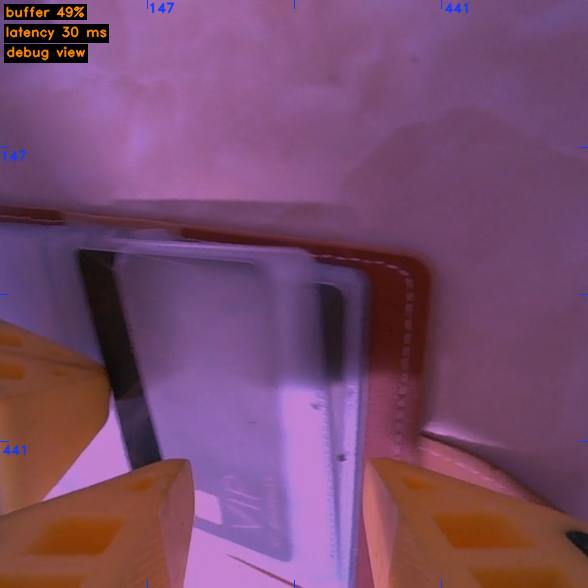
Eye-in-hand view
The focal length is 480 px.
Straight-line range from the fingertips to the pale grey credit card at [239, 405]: 28 mm.
